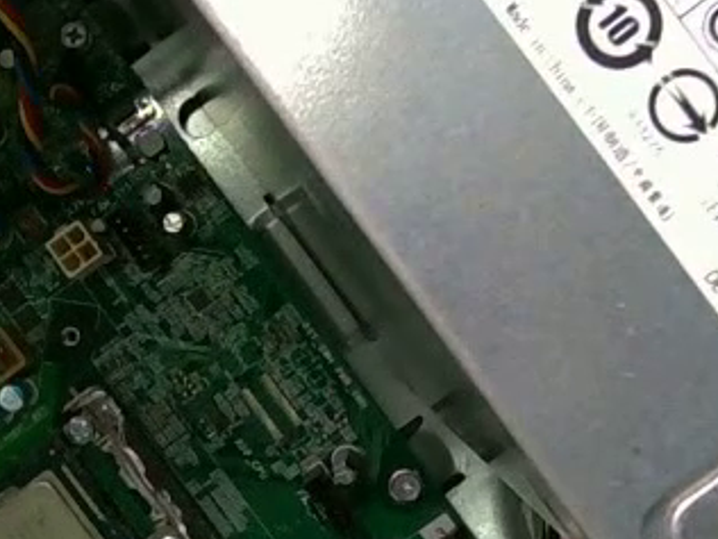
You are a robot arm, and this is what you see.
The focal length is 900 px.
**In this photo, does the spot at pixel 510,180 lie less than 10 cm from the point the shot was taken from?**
yes

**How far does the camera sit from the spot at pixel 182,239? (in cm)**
~21.3 cm

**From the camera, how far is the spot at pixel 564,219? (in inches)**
~2.9 in

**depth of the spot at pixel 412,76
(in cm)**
~7.4 cm

